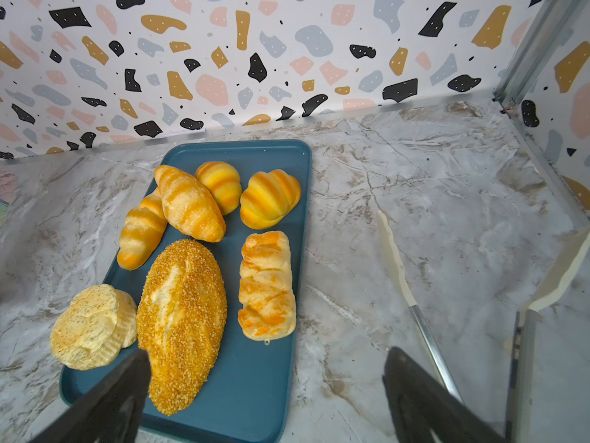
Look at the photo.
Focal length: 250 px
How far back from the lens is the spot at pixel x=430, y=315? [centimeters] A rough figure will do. 28 cm
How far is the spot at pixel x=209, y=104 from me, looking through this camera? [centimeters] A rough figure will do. 46 cm
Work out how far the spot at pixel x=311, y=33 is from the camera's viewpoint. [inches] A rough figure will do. 15 in
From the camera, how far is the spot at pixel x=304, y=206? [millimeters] 354 mm
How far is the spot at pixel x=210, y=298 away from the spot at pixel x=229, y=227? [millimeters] 114 mm
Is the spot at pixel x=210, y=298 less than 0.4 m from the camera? yes
